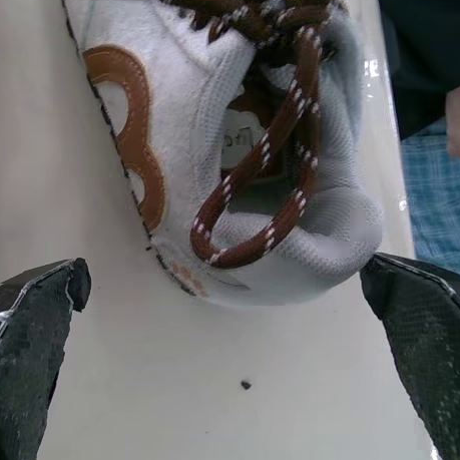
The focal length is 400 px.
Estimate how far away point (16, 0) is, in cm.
13.2
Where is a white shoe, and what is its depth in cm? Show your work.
Pixel: (176, 99)
Edge pixels: (211, 22), (247, 304)
Size in pixels = sqrt((247 - 211)**2 + (304 - 22)**2) = 284 px
Real size ~ 7.0 cm
Depth = focal length * real size / size in pixels = 400 * 7.0 / 284 = 9.9 cm
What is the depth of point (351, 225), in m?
0.094
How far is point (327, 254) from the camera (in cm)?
9.0
